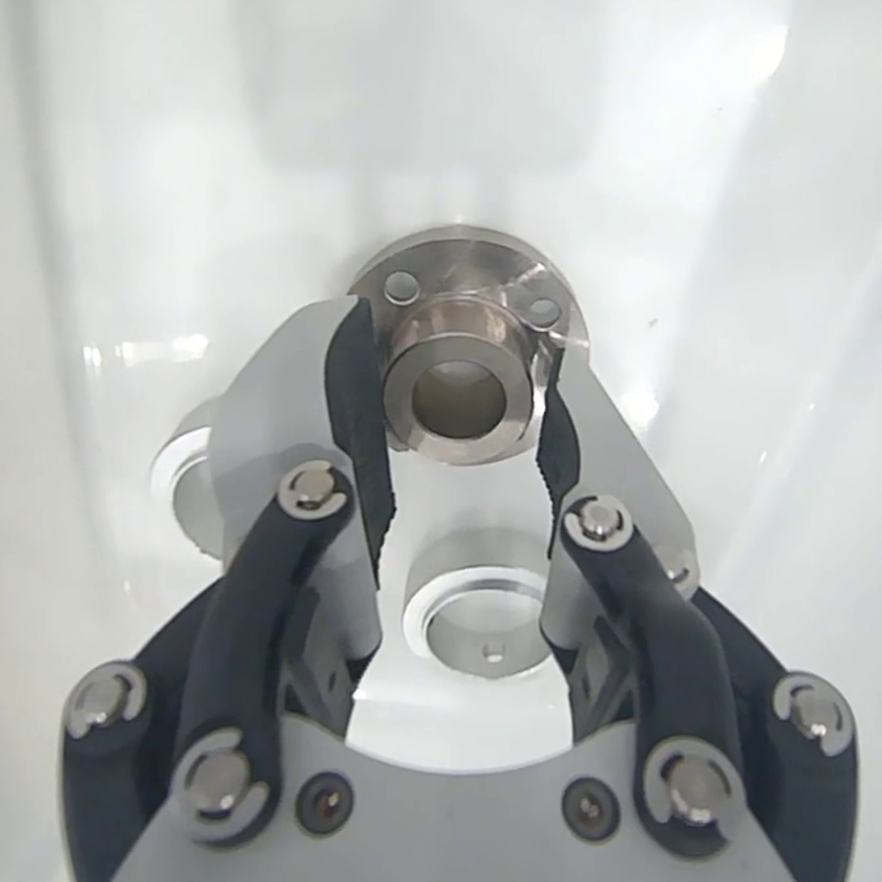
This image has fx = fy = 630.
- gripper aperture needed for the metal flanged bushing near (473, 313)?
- 1.7 in
